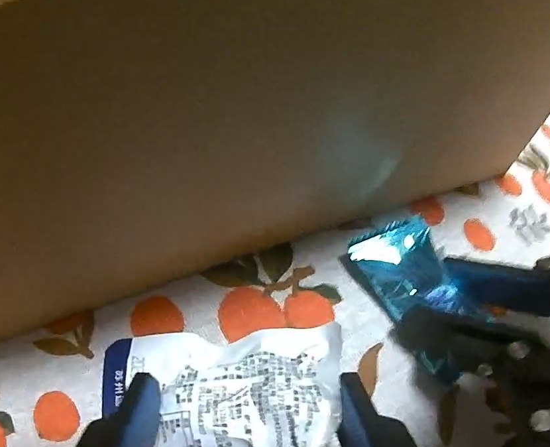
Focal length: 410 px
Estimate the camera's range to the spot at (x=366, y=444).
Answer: approx. 8.2 cm
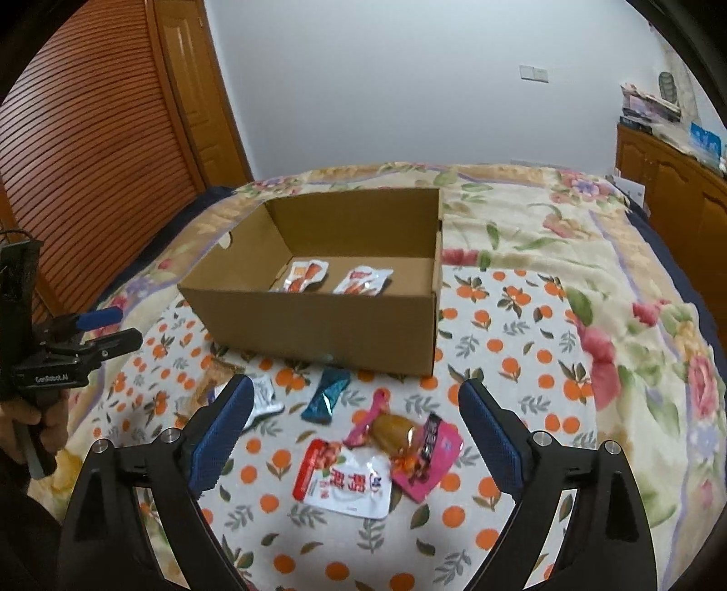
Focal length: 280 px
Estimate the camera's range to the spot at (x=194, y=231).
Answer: approx. 69.7 cm
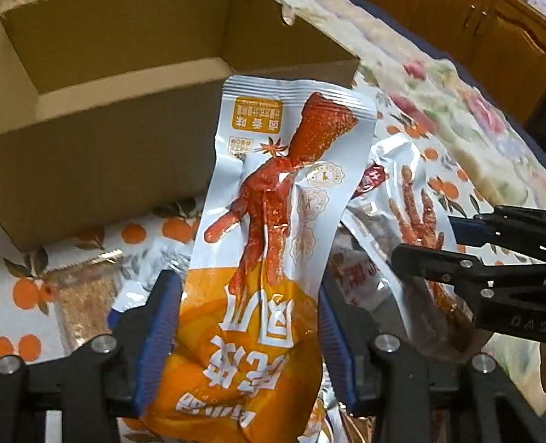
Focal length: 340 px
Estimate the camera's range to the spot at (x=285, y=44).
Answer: approx. 32.5 cm
